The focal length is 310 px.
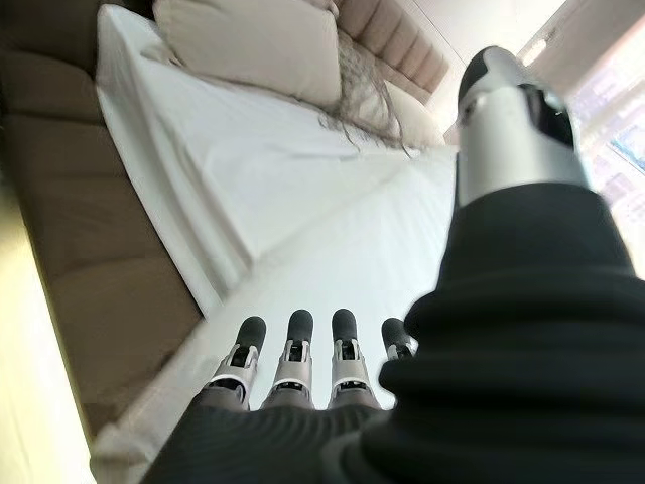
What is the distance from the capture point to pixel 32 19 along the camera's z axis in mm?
664

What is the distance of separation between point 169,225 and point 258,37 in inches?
22.18

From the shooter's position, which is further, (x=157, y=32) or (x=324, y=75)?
(x=324, y=75)

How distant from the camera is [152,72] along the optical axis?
62.2cm

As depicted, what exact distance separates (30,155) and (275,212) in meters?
0.458

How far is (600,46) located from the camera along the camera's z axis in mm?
1927

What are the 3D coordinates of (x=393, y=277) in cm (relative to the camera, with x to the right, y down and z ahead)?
(9.8, 4.1, 43.5)

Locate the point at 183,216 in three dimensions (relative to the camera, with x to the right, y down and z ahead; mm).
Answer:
(-239, -56, 530)

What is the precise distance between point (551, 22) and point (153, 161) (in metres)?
2.656

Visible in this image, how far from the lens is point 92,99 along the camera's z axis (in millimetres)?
702

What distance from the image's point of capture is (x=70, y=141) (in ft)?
1.981

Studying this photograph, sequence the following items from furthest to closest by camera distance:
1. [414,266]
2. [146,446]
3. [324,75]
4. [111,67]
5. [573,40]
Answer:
[573,40] > [324,75] > [111,67] > [414,266] > [146,446]

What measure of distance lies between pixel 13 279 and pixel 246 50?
2.303 ft

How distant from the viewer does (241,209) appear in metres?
0.502

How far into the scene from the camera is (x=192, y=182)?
0.523 meters

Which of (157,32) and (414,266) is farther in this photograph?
(157,32)

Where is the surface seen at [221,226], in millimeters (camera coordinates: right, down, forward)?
(-162, -36, 490)

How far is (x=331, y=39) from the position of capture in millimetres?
1054

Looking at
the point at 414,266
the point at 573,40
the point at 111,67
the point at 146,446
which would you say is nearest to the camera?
the point at 146,446

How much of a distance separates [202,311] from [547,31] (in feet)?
8.959

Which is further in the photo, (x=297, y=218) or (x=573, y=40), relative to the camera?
(x=573, y=40)

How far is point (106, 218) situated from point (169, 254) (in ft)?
0.412

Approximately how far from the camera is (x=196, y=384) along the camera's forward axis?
0.991 feet
